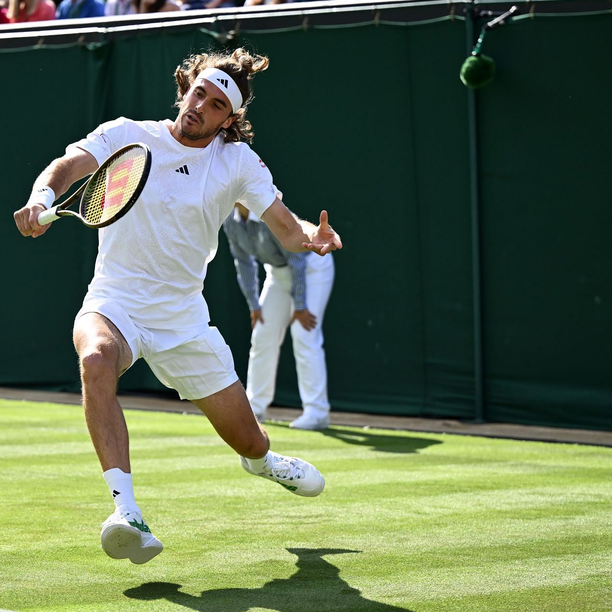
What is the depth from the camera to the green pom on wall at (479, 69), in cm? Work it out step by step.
Opposite edges: (460, 71), (495, 71)
Real span across the line of sight ≈ 29.1 cm
Span in pixels = 495 - 460 = 35 px
Focal length ≈ 1390 px
Distance = focal length × real span / span in pixels = 1390 × 29.1 / 35 = 1155.7 cm
